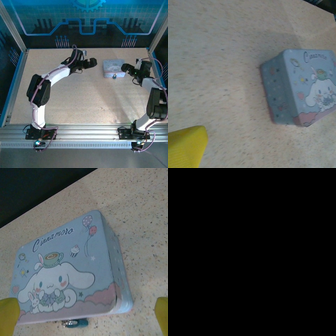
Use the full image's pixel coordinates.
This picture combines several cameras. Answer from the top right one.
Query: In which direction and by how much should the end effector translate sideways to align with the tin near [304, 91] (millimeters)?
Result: 49 to the right
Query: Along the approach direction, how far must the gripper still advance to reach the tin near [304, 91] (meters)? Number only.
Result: 0.131
